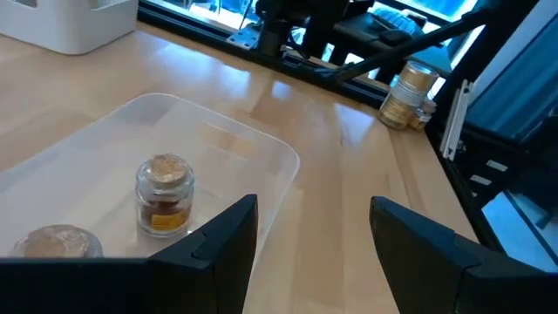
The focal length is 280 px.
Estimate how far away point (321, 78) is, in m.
0.555
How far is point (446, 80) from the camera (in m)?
0.536
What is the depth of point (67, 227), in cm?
14.5
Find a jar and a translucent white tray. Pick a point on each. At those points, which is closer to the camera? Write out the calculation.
Jar: at (166, 174), depth ≈ 19.4 cm
Translucent white tray: at (71, 186), depth ≈ 23.5 cm
Compare the depths: 19.4 < 23.5
Closer to the camera: jar
